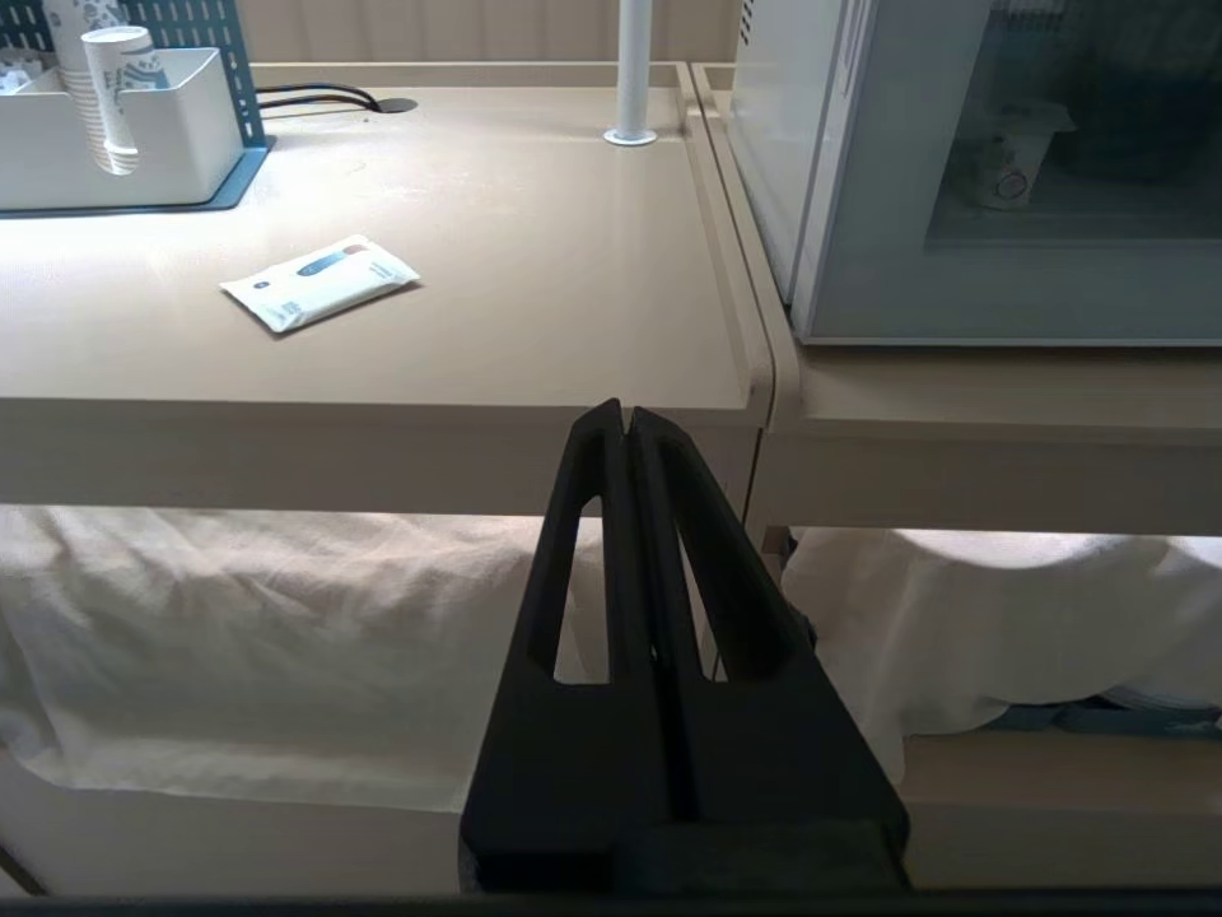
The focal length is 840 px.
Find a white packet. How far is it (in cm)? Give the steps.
Location: (307, 288)
Endpoints: (248, 310), (394, 256)
Size in the image = sqrt((394 - 248)^2 + (310 - 256)^2) = 156 px
Real size ≈ 12.1 cm
Depth = focal length * real size / size in the image = 840 * 12.1 / 156 = 65.2 cm
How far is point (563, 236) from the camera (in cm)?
70.7
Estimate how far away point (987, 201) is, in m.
0.598
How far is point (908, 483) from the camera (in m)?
0.550
